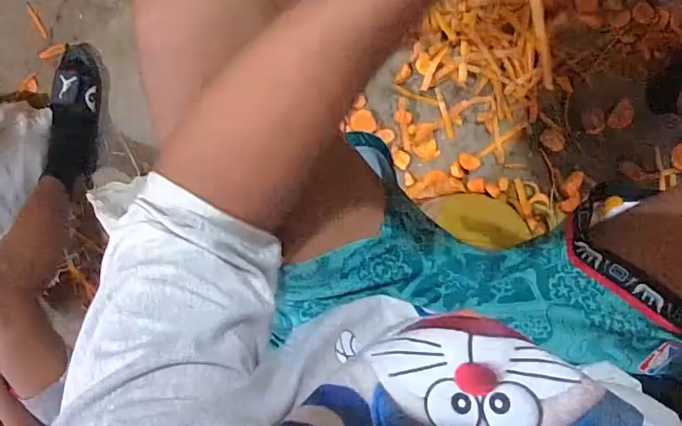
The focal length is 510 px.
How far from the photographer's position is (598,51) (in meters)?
0.685

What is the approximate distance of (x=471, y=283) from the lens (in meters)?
0.445

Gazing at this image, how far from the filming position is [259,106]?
0.860 ft

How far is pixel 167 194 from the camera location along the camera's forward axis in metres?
0.276

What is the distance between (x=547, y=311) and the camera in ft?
1.305

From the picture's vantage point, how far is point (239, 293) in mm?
267

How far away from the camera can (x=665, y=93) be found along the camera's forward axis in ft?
2.210

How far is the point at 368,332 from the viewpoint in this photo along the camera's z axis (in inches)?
14.50
